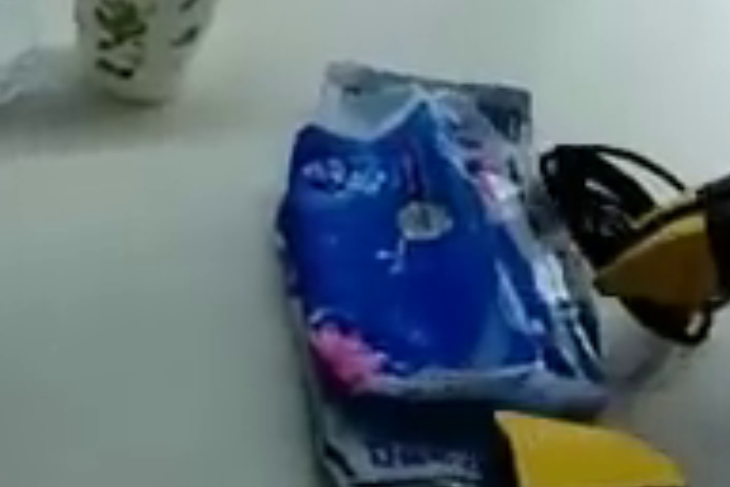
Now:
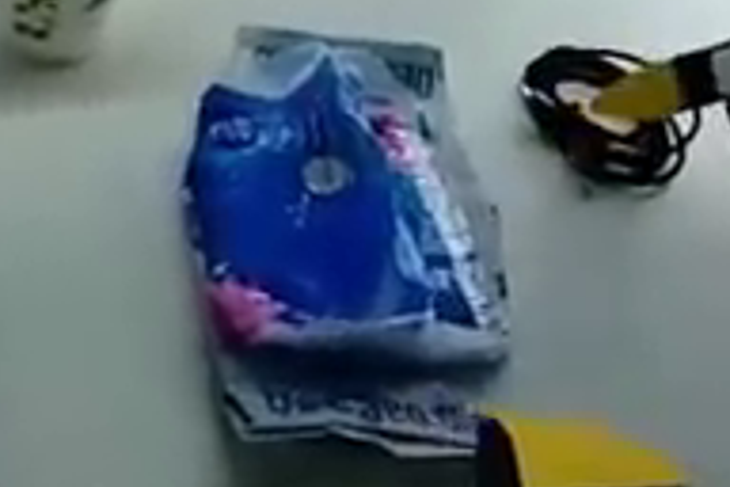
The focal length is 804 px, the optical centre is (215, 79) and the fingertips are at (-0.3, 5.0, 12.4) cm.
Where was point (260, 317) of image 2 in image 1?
[362, 367]
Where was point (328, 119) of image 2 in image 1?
[425, 163]
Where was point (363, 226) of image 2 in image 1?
[464, 273]
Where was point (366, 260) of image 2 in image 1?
[469, 308]
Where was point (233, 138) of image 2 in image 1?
[326, 181]
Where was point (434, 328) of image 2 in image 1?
[539, 379]
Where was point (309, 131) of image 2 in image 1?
[405, 175]
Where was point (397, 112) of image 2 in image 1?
[487, 155]
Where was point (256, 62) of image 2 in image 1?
[346, 102]
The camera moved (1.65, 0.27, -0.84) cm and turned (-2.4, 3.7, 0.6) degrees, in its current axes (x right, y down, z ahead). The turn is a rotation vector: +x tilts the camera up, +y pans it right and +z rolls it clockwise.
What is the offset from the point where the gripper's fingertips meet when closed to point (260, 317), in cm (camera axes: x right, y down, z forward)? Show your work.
Match in image 1: (362, 367)
Lens distortion: too large to triangulate
Depth ~ 25.1 cm
Right of the camera ~ 1.4 cm
Down from the camera ~ 7.7 cm
Offset = (right, down, depth) - fingertips = (1.4, 7.7, 25.1) - (-0.3, 5.0, 12.4) = (1.7, 2.7, 12.7) cm
Between the fingers? no
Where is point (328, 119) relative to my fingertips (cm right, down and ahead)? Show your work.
Match in image 1: (425, 163)
Lens distortion: too large to triangulate
Depth ~ 31.4 cm
Right of the camera = (x - centre x) * depth / focal length = (328 - 215) * 31.4 / 804 = 4.4 cm
Down from the camera = (y - centre y) * depth / focal length = (119 - 79) * 31.4 / 804 = 1.6 cm
Offset = (right, down, depth) - fingertips = (4.4, 1.6, 31.4) - (-0.3, 5.0, 12.4) = (4.7, -3.4, 19.0) cm
Between the fingers? no
